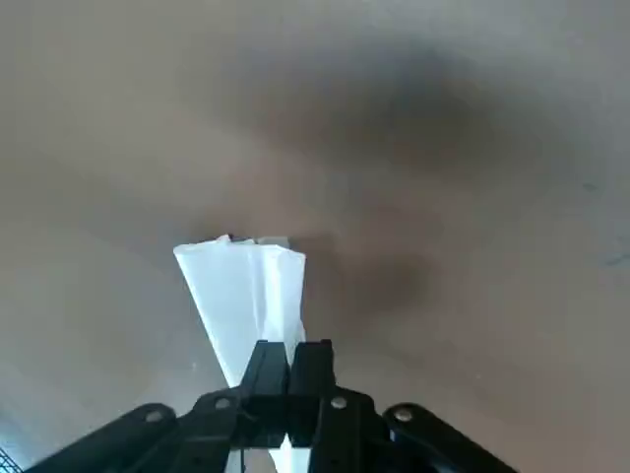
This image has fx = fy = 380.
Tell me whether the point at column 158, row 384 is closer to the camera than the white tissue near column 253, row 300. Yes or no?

no

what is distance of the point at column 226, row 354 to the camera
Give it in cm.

23.3 cm

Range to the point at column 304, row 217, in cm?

18.5 cm

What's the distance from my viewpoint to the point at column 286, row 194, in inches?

7.1 in

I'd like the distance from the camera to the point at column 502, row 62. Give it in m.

0.141 m

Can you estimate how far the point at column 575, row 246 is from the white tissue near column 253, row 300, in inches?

6.2 in

